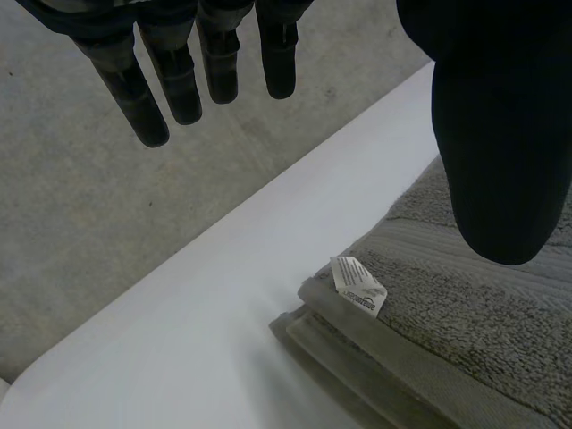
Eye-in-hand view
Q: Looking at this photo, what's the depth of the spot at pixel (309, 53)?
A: Relative to the camera, the spot at pixel (309, 53) sits at a depth of 27.6 inches.
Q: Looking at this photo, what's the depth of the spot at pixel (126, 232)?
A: Relative to the camera, the spot at pixel (126, 232) sits at a depth of 24.5 inches.
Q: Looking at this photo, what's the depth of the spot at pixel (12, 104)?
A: Relative to the camera, the spot at pixel (12, 104) sits at a depth of 20.8 inches.
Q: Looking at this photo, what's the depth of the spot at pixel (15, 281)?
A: Relative to the camera, the spot at pixel (15, 281) sits at a depth of 22.3 inches.
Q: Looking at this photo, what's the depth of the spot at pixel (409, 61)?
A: Relative to the camera, the spot at pixel (409, 61) sits at a depth of 31.4 inches.
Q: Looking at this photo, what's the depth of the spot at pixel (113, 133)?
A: Relative to the camera, the spot at pixel (113, 133) sits at a depth of 23.2 inches.
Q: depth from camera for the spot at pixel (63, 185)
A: In camera coordinates, the spot at pixel (63, 185) has a depth of 22.5 inches.
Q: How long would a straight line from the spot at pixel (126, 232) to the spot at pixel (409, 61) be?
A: The straight-line distance between the spot at pixel (126, 232) and the spot at pixel (409, 61) is 27.8 inches.
